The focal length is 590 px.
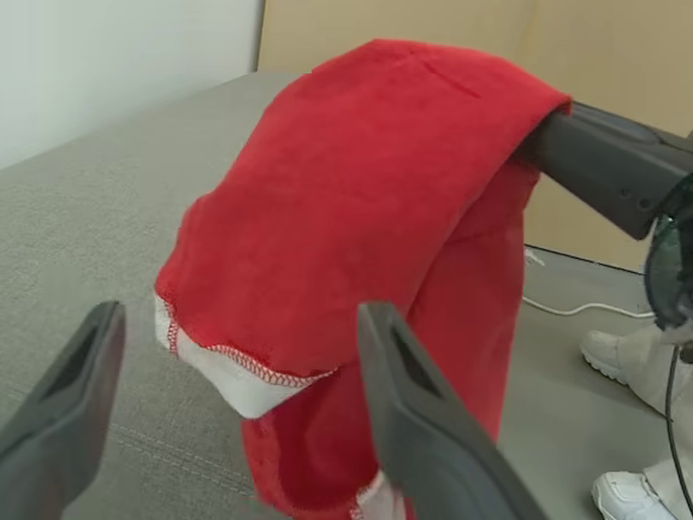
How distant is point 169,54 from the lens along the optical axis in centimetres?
110.2

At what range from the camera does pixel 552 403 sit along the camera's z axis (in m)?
1.023

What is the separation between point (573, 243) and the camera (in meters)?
1.560

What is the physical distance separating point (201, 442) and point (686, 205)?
0.908ft

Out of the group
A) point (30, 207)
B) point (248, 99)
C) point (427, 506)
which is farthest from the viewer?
point (248, 99)

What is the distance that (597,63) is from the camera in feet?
4.627

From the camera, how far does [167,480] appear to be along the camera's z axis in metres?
0.341

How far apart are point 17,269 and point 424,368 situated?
1.399 ft

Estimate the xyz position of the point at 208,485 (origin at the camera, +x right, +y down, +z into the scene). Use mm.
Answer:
(-83, 139, 341)

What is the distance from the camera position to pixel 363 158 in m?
0.219

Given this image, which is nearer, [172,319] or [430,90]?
[430,90]

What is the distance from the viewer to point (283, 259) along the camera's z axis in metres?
0.229

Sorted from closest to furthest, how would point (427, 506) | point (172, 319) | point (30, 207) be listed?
point (427, 506) < point (172, 319) < point (30, 207)

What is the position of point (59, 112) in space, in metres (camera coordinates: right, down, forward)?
(-0.429, -0.226, 0.833)

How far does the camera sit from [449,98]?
8.51 inches

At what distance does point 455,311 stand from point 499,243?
0.029 metres

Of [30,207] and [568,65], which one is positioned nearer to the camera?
[30,207]

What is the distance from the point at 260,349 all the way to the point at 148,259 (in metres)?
0.270

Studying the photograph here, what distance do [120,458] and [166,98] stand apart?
0.933 m

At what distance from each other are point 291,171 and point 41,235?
0.338 metres

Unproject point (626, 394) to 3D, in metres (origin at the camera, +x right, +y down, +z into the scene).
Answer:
(0.479, 0.235, 1.090)

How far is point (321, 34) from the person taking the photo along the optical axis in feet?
4.752

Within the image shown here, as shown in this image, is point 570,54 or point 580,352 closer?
point 580,352
